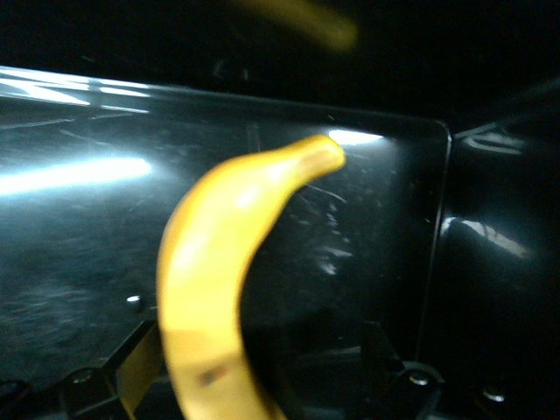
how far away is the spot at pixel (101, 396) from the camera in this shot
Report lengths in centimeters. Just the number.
9.6
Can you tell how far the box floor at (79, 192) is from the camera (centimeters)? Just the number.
16.4
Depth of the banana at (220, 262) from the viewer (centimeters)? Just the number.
13.3
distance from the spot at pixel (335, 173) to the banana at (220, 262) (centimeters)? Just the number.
7.3
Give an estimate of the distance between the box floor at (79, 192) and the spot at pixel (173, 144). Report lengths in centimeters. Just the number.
5.2
